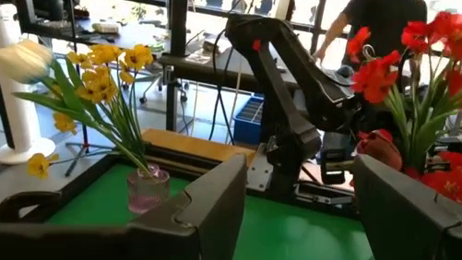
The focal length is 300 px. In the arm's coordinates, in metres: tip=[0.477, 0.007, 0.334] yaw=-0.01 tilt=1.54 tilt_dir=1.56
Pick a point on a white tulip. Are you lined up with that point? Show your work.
White tulip: at (21, 60)
Spot straight below the gripper: below the picture
Offset right in the picture: about -0.282 m
Offset up in the picture: about 0.224 m
Picture right, in the arm's axes = (cos(yaw), sin(yaw)) = (cos(-0.01), sin(-0.01)) = (1.000, -0.010)
Picture up, in the arm's axes = (-sin(yaw), cos(yaw)) = (0.010, 1.000)
Move = offset right * picture right + offset up * picture up = -0.282 * (1.000, -0.010) + 0.224 * (0.010, 1.000) = (-0.280, 0.227) m
New position = tip + move = (0.477, 0.007) + (-0.280, 0.227) = (0.197, 0.234) m
Length of the move = sqrt((-0.280)^2 + 0.227^2) = 0.360 m
Lined up (within 0.02 m)? 0.360 >= 0.02, so no
